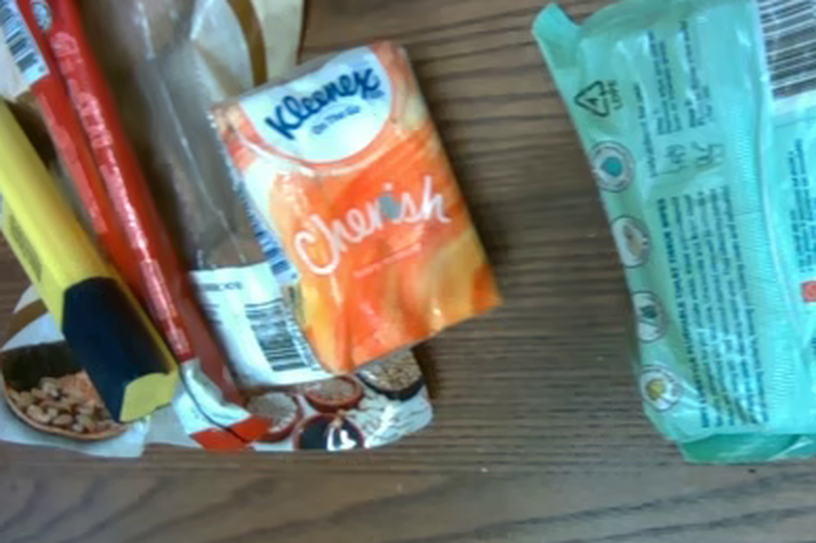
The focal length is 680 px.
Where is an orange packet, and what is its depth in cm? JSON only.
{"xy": [328, 133], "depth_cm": 16.6}
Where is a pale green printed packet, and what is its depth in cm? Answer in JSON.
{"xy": [714, 70], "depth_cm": 15.8}
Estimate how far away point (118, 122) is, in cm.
17.7
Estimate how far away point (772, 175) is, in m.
0.161
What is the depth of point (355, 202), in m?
0.169
